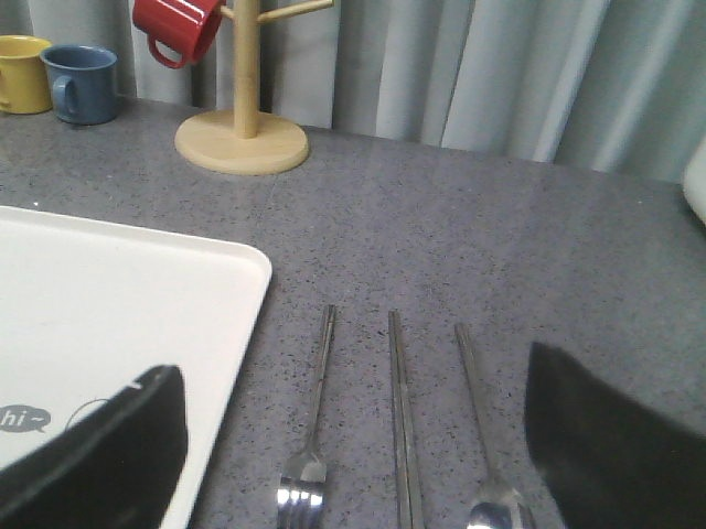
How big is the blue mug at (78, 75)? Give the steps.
Real size ≈ 9.0 cm
Edges: (78, 45), (78, 123)
Size in pixels = 123 − 45 = 78 px
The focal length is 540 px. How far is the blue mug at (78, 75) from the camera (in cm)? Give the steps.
Depth = focal length × real size ÷ size in pixels = 540 × 9.0 ÷ 78 = 62.3 cm
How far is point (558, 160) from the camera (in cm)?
70.1
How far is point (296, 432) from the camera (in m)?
0.329
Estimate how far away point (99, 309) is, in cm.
38.7
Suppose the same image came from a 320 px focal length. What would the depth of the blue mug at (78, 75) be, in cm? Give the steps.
Depth = focal length × real size ÷ size in pixels = 320 × 9.0 ÷ 78 = 36.9 cm
